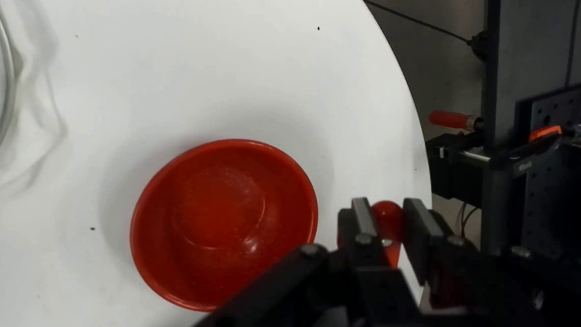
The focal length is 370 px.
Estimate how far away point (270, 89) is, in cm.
35.9
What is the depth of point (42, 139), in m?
0.294
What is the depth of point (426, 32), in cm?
126.9
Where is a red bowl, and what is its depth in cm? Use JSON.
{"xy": [226, 212], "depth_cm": 37.2}
